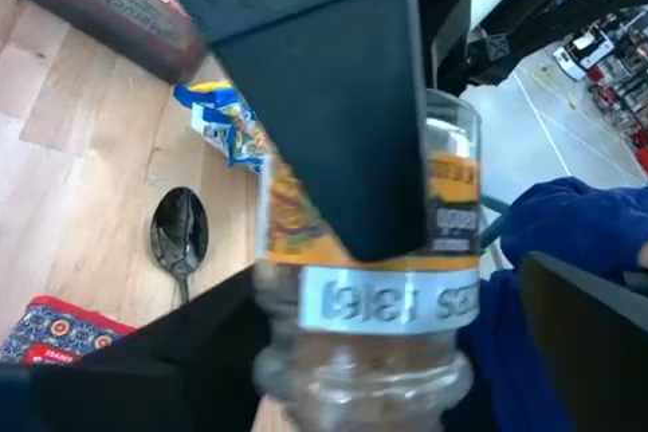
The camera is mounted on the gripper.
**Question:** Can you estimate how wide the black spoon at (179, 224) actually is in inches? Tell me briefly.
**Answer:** To grasp the black spoon at (179, 224), the gripper must open about 1.6 inches.

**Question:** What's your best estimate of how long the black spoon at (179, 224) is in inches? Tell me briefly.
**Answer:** Judging from the image, the black spoon at (179, 224) is about 3.0 inches long.

